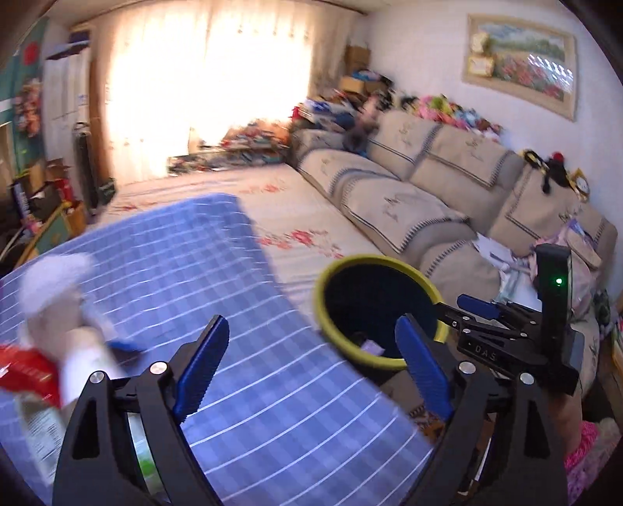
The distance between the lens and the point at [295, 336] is 249 mm.
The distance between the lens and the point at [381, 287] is 481 mm.
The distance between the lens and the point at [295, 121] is 2182 mm.
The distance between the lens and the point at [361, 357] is 303 mm.
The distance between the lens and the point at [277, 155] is 2381 mm.
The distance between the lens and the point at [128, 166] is 1943 mm.
